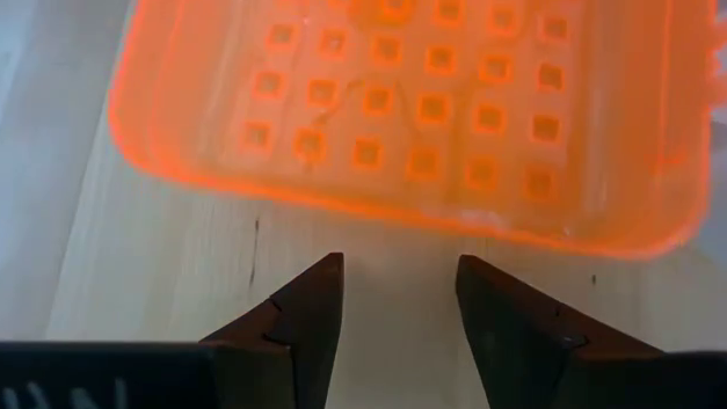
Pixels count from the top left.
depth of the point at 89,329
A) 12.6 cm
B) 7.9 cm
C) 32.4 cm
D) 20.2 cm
A
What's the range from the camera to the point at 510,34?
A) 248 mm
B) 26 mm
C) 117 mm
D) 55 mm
C
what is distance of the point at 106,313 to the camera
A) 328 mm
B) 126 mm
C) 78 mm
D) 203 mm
B
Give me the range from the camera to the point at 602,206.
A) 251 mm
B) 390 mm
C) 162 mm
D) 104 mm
D
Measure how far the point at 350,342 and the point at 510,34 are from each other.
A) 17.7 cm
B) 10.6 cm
B
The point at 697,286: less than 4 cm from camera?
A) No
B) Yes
A
